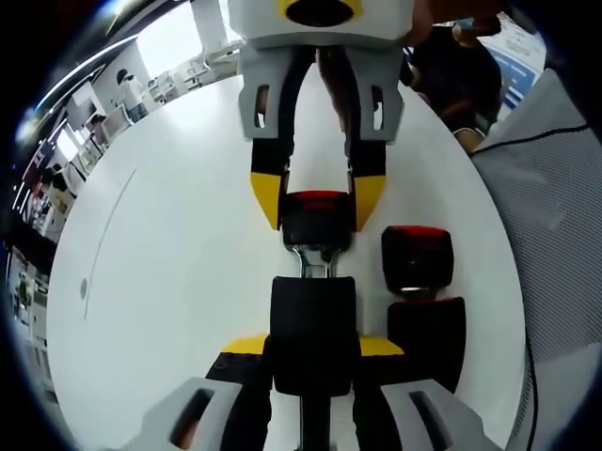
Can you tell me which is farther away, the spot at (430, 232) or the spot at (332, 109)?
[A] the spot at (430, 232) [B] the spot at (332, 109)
[B] the spot at (332, 109)
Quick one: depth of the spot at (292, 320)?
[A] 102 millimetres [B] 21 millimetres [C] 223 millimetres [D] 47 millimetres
[A] 102 millimetres
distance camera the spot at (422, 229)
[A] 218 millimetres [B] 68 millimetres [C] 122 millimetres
[C] 122 millimetres
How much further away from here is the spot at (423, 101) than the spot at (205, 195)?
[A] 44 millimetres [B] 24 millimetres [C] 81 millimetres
[C] 81 millimetres
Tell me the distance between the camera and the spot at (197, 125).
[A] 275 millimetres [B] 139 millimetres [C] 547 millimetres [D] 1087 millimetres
[A] 275 millimetres
